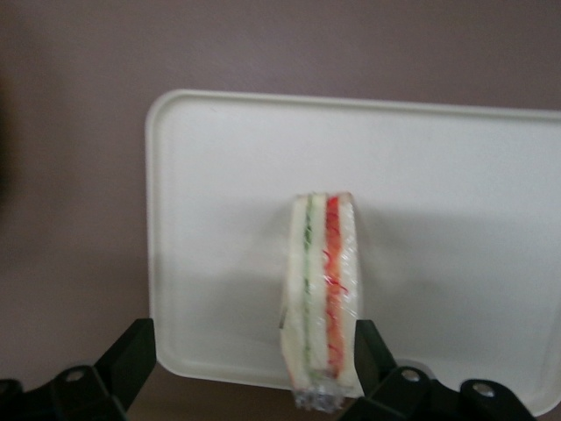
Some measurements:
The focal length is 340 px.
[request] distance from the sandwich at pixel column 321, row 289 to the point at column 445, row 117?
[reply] 16.6 cm
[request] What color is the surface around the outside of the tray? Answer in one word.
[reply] Brown
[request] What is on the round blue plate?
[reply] There's no round blue plate; the tray is white and rectangular, with a wrapped sandwich on it.
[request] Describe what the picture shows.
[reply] A plastic-wrapped sandwich with red and green fillings lies on a white rectangular tray on a brownish surface, with black gripper fingers at the bottom of the view.
